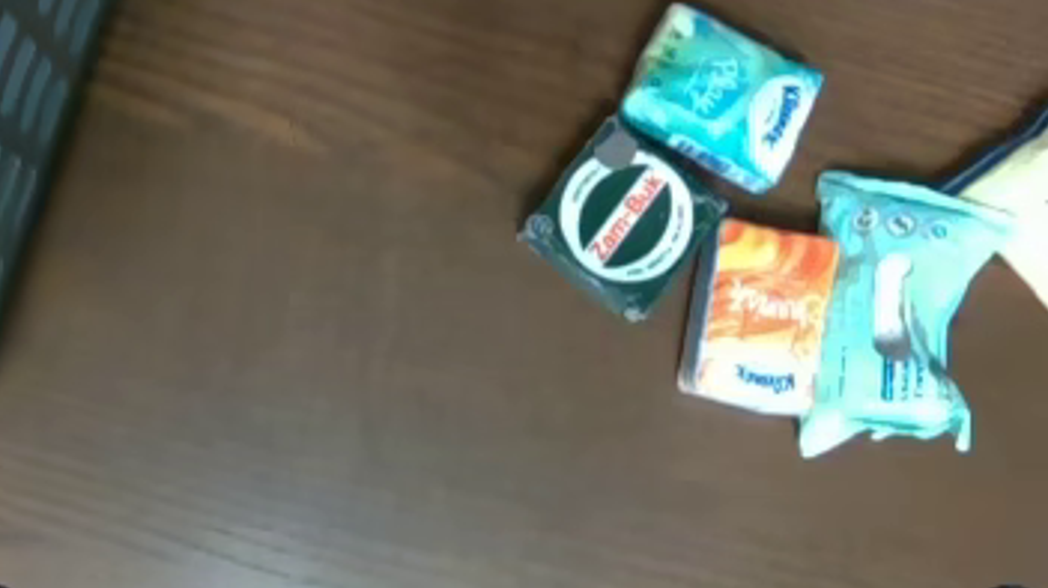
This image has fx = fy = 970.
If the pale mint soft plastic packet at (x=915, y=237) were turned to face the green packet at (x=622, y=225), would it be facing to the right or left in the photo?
Left.
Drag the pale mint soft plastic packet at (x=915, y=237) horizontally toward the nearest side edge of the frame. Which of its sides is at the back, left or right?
Left.
